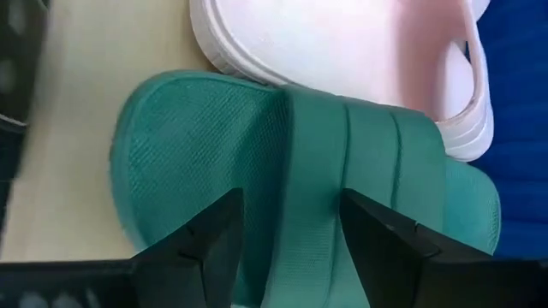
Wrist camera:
Query: If a hand at the photo's centre retreats from the ribbed strap located at (360,154), does it go left or right?
Result: left
Query: If they were matching objects, which would take up fewer pixels in this wrist-camera shot, the ribbed strap located at (360,154) or the pink slide located at (342,51)?
Result: the pink slide
Query: When painting this scene from back to front, would the ribbed strap located at (360,154) be painted after the pink slide located at (342,51)?
Result: yes
Query: For a grab at the centre of this view, which way would the grab be too far relative to the ribbed strap located at (360,154), right or left?
Result: left
